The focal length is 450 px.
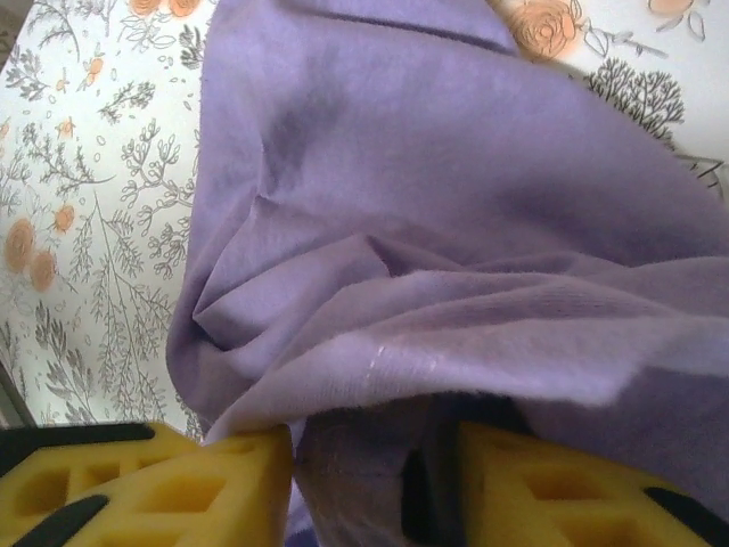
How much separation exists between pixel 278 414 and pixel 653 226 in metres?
0.120

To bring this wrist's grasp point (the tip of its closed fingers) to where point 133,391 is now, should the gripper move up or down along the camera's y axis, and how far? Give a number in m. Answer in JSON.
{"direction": "down", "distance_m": 0.029}

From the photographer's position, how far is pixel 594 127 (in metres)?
0.142

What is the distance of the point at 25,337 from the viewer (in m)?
0.296

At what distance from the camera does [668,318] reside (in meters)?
0.075

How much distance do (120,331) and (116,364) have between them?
19 mm

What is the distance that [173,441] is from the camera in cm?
11.7

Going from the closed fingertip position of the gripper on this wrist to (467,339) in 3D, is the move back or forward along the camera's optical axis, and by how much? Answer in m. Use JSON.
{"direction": "back", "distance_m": 0.020}

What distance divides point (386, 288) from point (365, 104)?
0.265ft

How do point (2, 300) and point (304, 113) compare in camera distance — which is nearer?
point (304, 113)

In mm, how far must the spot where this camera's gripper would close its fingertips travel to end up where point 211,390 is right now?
77

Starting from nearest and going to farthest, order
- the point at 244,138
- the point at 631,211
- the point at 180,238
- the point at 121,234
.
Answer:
1. the point at 631,211
2. the point at 244,138
3. the point at 180,238
4. the point at 121,234

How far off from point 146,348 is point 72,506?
0.196m

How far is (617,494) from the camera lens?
6.2 cm

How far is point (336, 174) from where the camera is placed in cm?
17.2

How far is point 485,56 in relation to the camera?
0.483 ft

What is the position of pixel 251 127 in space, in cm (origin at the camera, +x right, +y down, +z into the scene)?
(-4.5, -5.6, 16.9)

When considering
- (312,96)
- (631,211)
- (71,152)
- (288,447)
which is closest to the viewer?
(288,447)

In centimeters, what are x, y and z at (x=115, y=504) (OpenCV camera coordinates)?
(-3.6, 3.3, 6.2)

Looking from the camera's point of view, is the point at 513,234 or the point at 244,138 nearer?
the point at 513,234

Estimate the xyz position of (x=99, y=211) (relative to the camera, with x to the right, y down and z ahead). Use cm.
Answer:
(-16.9, -3.9, 27.8)

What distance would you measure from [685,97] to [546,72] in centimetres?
4.5

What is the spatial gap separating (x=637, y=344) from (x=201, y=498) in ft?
0.243

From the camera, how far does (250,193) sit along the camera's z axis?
0.184 meters

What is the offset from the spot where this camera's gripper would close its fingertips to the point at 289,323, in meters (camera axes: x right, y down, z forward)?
(-0.026, -0.020, 0.049)

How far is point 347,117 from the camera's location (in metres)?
0.162
